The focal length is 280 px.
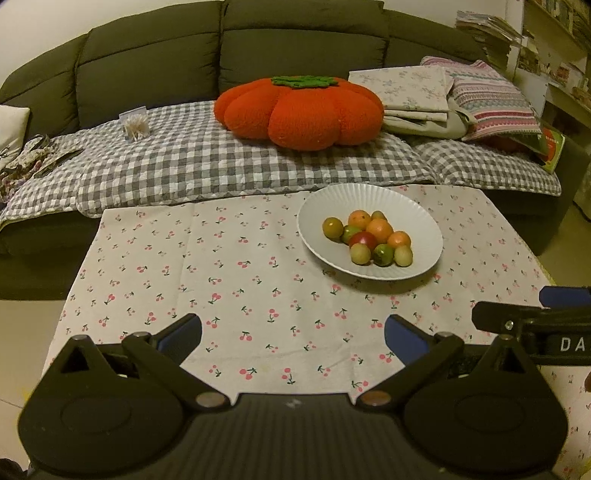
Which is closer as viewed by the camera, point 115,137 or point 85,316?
point 85,316

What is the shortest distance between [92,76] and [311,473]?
1207 mm

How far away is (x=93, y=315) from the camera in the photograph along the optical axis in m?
0.295

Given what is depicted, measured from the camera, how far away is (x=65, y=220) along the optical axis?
44.6cm

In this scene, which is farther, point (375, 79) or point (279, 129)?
point (375, 79)

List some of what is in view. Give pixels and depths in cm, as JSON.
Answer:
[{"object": "orange pumpkin cushion", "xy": [300, 106], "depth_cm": 46.2}, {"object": "grey checked blanket", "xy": [191, 163], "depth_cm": 47.9}, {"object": "striped pillow", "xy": [489, 98], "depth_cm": 58.9}, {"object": "cherry-print tablecloth", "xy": [206, 276], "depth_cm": 35.9}, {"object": "white ribbed plate", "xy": [429, 231], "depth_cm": 38.7}, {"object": "dark green sofa", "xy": [153, 53], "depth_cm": 72.7}]

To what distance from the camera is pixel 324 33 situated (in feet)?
2.553

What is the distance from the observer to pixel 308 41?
30.99 inches

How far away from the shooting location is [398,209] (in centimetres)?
43.6

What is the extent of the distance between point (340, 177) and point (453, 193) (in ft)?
0.798

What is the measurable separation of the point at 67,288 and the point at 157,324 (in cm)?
56.8

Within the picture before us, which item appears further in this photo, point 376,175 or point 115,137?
point 115,137

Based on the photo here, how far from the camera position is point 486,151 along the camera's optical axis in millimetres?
624

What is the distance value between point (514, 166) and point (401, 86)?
396 millimetres

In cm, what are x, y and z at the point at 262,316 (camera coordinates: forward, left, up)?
(31.9, 3.9, -8.9)

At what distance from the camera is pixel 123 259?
373mm

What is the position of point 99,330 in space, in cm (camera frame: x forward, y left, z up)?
(28.0, 25.0, -11.2)

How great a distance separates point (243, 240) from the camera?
411mm
